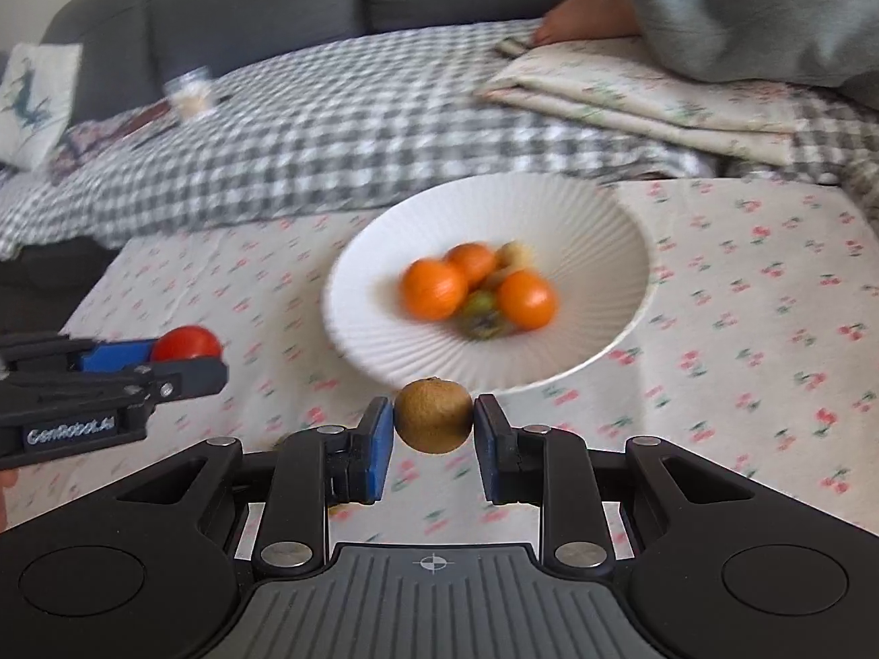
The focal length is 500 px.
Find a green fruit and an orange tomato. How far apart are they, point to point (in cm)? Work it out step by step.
Green fruit: at (480, 321), depth ~ 31.2 cm
Orange tomato: at (432, 285), depth ~ 32.2 cm
Difference in the image plane ~ 3.8 cm
Depth difference = 32.2 - 31.2 = 1.0 cm
Straight-line distance = sqrt(difference in the image plane**2 + depth difference**2) = sqrt(3.8**2 + 1.0**2) = 3.9 cm
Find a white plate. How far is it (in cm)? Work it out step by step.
Location: (589, 245)
Opposite edges: (323, 295), (649, 273)
Apparent size = sqrt((649 - 323)**2 + (295 - 273)**2) = 327 px
Real size ~ 21.3 cm
Depth = focal length * real size / apparent size = 500 * 21.3 / 327 = 32.6 cm
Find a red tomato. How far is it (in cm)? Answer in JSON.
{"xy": [185, 342], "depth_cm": 22.1}
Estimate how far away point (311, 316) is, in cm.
39.1
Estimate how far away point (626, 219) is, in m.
0.330
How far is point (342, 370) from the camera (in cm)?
34.0
